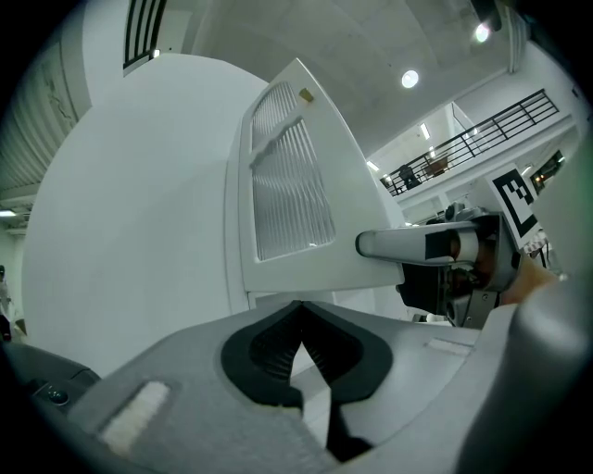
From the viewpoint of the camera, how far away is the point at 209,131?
592 mm

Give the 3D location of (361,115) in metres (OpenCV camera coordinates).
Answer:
(1.812, -3.385, 3.009)

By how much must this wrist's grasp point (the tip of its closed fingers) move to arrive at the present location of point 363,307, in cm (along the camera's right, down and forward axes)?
(45.9, 46.0, 75.7)

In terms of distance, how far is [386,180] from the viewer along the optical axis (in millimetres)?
4293

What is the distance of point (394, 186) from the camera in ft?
12.64

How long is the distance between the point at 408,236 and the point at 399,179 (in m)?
5.30

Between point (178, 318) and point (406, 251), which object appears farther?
point (178, 318)

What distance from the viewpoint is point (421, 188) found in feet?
8.99

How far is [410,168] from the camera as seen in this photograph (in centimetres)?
322.4

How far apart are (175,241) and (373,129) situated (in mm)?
5267

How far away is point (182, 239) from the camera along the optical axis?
1.409ft

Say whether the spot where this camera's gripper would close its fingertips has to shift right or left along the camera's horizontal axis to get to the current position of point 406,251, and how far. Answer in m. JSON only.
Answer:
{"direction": "right", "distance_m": 0.073}

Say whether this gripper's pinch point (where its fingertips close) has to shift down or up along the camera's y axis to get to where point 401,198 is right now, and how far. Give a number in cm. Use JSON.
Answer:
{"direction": "up", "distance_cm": 102.1}

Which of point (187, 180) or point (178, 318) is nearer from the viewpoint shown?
point (178, 318)

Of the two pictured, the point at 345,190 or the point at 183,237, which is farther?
the point at 183,237

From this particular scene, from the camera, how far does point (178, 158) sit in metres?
0.47

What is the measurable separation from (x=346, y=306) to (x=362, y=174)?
2.772 ft

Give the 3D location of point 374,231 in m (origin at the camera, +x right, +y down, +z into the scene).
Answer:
(0.066, -0.003, 0.111)

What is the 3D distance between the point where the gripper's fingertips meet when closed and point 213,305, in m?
0.49

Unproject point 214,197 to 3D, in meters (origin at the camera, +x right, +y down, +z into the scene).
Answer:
(-0.356, -0.162, 0.539)

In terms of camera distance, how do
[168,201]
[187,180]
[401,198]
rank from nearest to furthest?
[168,201], [187,180], [401,198]

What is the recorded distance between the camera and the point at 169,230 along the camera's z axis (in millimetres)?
408

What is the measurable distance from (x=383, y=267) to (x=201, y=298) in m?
0.55

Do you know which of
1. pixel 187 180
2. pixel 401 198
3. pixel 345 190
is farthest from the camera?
pixel 401 198

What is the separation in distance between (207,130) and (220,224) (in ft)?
1.88

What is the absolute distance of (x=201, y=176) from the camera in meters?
0.53

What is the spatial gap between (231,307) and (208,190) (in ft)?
1.62
